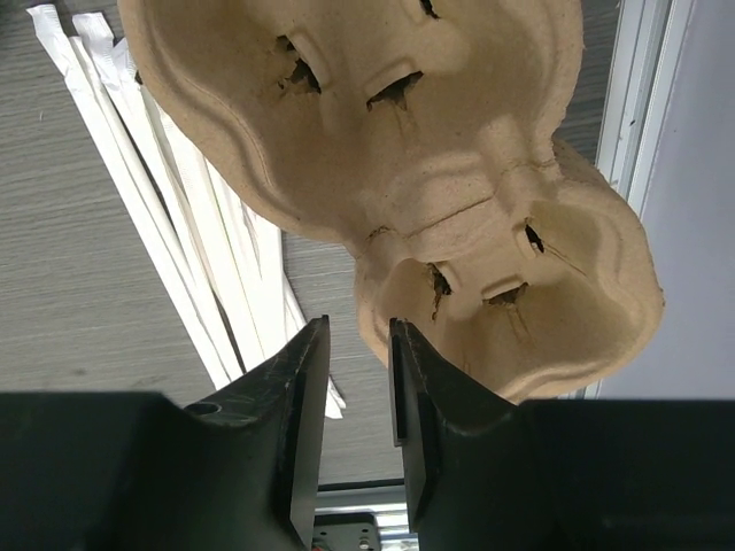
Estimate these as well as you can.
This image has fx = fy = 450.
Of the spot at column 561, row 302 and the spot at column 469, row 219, the spot at column 469, row 219 is higher.
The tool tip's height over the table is 0.090 meters.
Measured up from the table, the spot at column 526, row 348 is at 0.057 meters.
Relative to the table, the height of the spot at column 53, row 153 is 0.000 meters.
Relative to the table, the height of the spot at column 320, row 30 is 0.038 meters.
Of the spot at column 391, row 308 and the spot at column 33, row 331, the spot at column 33, row 331 is lower.
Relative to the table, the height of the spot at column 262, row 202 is 0.078 meters.
